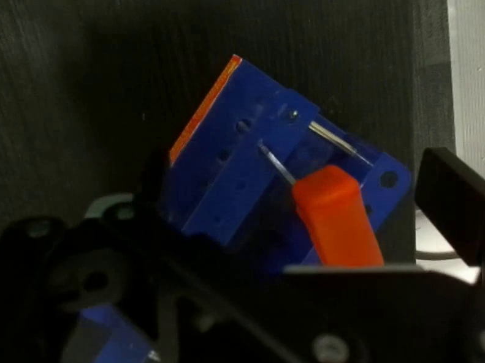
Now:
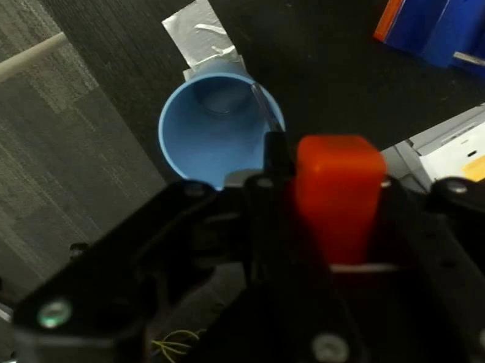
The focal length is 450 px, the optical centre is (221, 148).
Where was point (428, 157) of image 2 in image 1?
hidden
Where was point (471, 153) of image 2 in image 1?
hidden
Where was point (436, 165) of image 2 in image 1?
hidden
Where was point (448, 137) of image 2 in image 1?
hidden
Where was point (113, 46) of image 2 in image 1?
out of view
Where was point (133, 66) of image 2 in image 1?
out of view
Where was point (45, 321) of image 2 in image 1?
on the gripper
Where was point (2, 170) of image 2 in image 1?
out of view
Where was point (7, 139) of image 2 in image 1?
out of view
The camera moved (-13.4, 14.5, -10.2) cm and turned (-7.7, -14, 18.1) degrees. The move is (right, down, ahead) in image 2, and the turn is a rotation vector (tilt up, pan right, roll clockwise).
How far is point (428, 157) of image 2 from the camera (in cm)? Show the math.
In image 1: hidden, so can't triangulate
Estimated depth ≈ 103.6 cm
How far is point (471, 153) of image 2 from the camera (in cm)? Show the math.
In image 1: hidden, so can't triangulate
Estimated depth ≈ 103.7 cm
